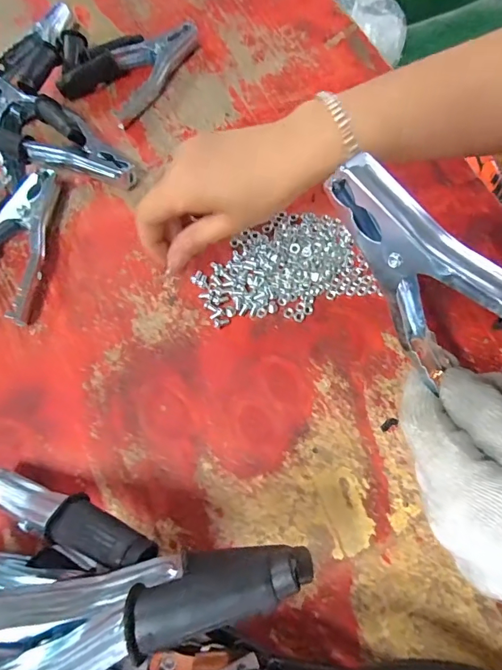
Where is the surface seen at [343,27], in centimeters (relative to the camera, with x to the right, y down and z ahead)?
(10.0, -32.8, 43.0)

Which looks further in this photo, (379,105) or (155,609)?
(379,105)

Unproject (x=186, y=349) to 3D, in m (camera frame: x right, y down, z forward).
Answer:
(-0.046, 0.010, 0.322)

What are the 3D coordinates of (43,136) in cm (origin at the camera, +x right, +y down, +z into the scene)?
(-19.6, -19.0, 41.4)

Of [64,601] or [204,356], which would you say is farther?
[204,356]

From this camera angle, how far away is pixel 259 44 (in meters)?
0.44

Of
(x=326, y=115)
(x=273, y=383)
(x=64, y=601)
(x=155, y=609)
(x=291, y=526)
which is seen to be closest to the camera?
(x=155, y=609)

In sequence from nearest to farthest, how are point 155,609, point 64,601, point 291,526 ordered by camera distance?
point 155,609, point 64,601, point 291,526

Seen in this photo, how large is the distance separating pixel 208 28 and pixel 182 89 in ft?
0.33

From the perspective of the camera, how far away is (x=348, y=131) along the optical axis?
0.779 feet

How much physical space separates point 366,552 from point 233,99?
15.76 inches

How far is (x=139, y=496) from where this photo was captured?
0.29 m

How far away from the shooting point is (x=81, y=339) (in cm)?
33.2

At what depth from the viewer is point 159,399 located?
0.31 metres

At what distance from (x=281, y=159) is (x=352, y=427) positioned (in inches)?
7.10

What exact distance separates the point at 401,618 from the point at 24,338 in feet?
1.05

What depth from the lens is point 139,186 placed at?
381mm

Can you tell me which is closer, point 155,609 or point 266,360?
point 155,609

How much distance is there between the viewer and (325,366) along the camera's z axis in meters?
0.30

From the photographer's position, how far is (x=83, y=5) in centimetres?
48.4

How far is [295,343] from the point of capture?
1.027 ft

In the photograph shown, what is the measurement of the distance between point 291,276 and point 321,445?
127mm

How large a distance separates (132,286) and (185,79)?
0.24 meters
